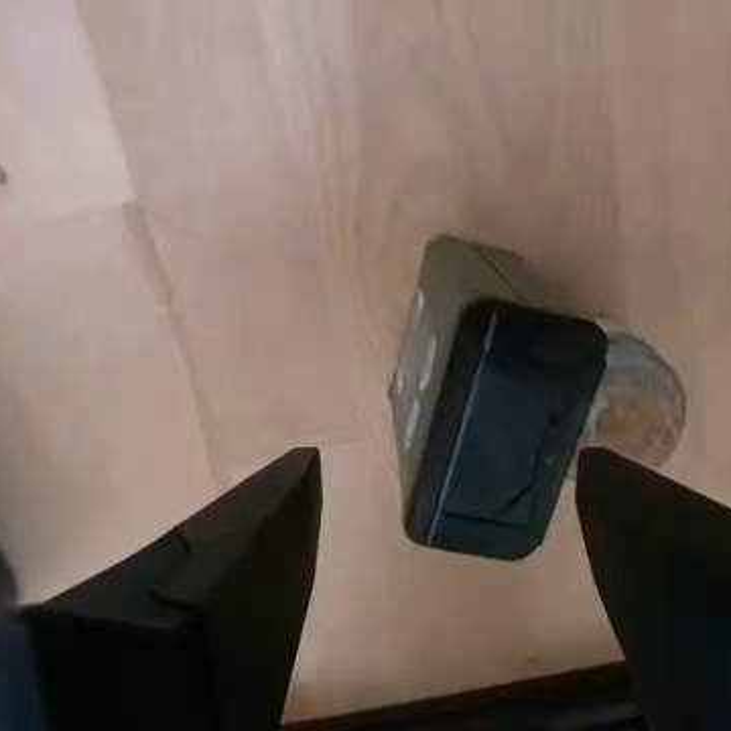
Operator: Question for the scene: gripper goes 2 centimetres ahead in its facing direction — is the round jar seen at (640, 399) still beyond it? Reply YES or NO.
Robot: YES
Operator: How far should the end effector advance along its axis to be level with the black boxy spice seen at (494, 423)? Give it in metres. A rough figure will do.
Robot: 0.02 metres forward.
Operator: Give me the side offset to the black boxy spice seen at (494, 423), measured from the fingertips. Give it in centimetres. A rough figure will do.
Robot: That's 1 centimetre to the right.
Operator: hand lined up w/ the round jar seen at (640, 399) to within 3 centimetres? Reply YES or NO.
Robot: NO
